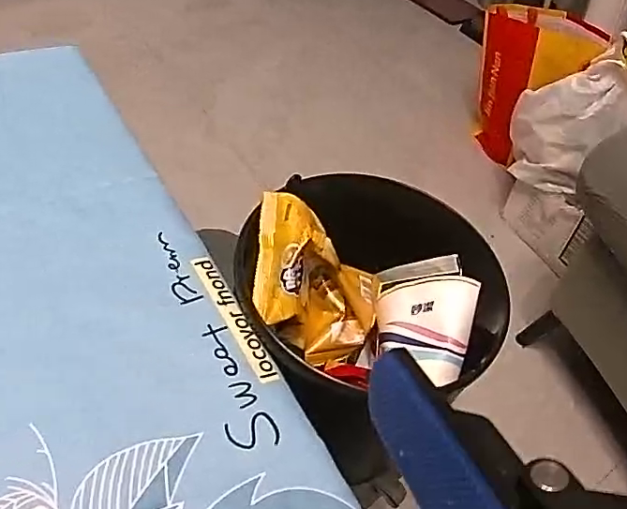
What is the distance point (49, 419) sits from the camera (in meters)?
0.306

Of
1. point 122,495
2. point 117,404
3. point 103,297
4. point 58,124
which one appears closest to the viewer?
point 122,495

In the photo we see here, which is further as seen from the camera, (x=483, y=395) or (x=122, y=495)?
(x=483, y=395)

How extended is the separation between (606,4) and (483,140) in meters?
0.687

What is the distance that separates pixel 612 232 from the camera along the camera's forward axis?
0.715 meters

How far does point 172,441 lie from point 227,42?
53.99 inches

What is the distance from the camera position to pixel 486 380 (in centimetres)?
92.7

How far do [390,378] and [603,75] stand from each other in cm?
103.2

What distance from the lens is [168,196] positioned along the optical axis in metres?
0.454

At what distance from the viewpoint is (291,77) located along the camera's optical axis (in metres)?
1.431

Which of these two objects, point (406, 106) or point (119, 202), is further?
point (406, 106)

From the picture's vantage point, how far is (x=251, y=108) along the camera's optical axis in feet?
4.264

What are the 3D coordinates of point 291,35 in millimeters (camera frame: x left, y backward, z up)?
(44, -1601, 631)

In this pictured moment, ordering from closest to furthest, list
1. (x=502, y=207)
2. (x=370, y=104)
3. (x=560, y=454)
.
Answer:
(x=560, y=454), (x=502, y=207), (x=370, y=104)

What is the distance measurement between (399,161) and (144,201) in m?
0.914

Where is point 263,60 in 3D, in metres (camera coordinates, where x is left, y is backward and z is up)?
(0.117, -1.466, 0.509)

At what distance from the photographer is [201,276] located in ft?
1.322

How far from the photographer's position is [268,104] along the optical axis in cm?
132.5

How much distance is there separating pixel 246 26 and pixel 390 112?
522mm

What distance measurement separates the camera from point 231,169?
1.143 m

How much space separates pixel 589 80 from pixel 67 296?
0.961 m

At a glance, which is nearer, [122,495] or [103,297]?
[122,495]

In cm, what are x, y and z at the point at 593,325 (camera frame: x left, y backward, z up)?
(-45.5, -83.6, -11.9)
